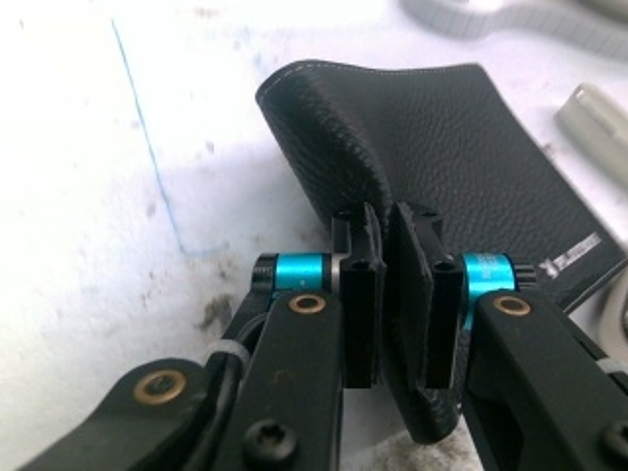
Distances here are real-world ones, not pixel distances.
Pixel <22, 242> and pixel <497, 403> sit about 5.0 inches from each other.
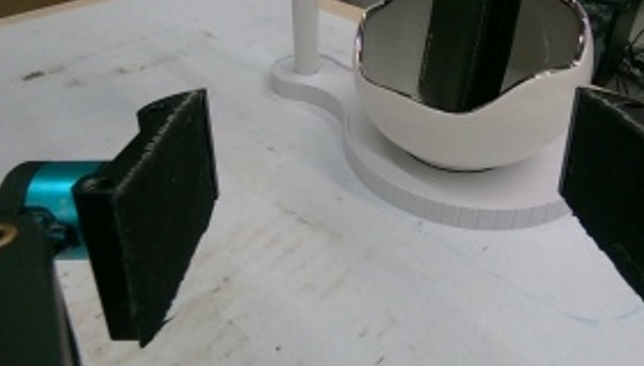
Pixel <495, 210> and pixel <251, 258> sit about 5.2 inches from each other.
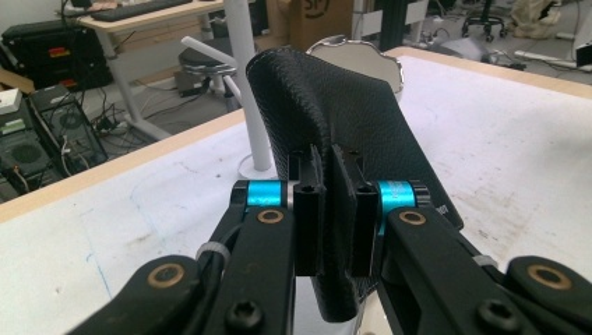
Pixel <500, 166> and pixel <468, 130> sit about 3.2 inches from each other.
